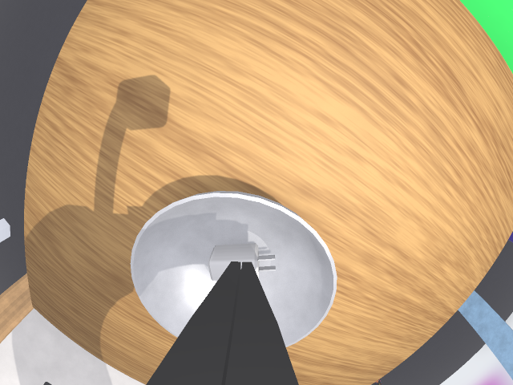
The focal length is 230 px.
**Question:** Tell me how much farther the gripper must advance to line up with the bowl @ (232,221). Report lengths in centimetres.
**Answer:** 10.1 cm

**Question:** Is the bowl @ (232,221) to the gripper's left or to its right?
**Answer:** Left

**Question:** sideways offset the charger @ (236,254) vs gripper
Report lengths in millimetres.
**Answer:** 12 mm to the left

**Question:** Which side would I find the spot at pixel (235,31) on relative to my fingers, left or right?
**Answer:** Left

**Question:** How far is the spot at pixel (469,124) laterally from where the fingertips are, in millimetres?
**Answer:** 281 mm to the right

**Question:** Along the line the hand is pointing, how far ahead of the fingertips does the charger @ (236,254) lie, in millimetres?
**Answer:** 75 mm

